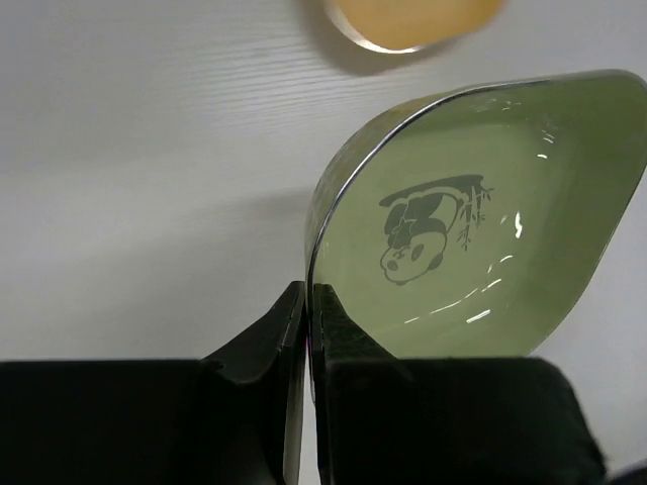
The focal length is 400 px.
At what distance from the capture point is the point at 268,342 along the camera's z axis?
0.089m

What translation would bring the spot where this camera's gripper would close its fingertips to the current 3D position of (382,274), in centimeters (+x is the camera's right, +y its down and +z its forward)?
(3.0, -0.5, 2.3)

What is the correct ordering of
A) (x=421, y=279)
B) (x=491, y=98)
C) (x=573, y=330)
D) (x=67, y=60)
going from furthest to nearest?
(x=573, y=330) → (x=67, y=60) → (x=421, y=279) → (x=491, y=98)

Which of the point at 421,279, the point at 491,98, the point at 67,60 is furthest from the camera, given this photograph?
the point at 67,60

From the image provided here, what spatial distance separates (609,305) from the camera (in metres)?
0.411

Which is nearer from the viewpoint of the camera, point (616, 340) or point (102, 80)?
point (102, 80)

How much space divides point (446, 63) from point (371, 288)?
227 mm

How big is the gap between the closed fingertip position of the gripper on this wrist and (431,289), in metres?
0.068

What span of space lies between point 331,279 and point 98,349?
21.3cm

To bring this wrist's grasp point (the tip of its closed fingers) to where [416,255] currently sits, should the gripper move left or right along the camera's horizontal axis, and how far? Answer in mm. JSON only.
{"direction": "right", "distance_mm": 46}

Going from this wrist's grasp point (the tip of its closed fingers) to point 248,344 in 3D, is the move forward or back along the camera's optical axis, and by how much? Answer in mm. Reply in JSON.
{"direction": "back", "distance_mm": 62}

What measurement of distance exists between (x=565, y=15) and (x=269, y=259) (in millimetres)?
322

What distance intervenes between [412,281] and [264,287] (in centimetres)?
15.3

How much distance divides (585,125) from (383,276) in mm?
106

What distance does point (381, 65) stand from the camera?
0.298 meters

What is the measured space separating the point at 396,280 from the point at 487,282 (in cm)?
5.5

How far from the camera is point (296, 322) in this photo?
0.104 m

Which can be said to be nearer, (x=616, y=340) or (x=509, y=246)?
(x=509, y=246)

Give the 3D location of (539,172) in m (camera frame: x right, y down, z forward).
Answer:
(0.096, -0.034, 0.177)

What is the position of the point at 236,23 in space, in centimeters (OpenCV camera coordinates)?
(-6.1, -15.2, 26.5)

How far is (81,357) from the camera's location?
0.279 meters

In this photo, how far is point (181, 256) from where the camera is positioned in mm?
284

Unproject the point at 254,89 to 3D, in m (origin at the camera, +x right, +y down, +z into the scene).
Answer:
(-0.051, -0.111, 0.276)

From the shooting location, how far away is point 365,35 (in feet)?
0.892

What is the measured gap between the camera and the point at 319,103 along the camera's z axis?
0.291 metres

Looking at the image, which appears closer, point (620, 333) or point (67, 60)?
point (67, 60)

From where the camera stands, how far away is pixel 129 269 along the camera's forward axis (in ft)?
0.909
